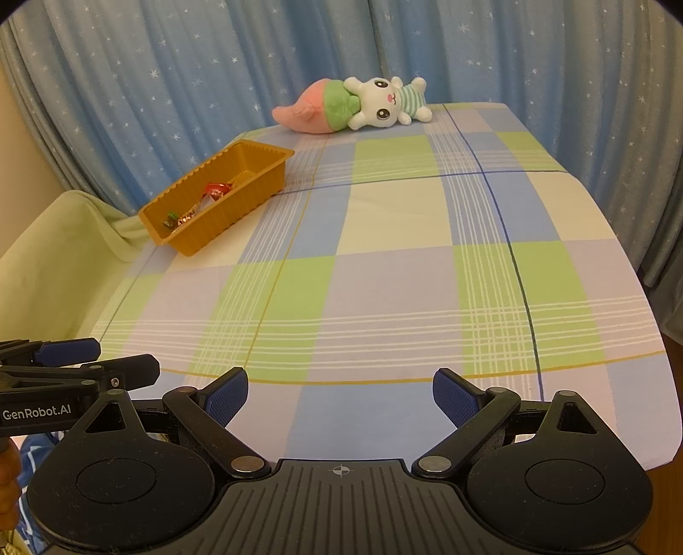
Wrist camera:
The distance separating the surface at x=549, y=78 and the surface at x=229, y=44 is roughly 954 mm.
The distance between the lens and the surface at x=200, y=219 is 444 mm.
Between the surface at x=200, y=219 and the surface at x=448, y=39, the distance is 765 mm.
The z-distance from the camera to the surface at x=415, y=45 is 669 mm.
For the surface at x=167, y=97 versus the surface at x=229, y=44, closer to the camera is the surface at x=229, y=44.
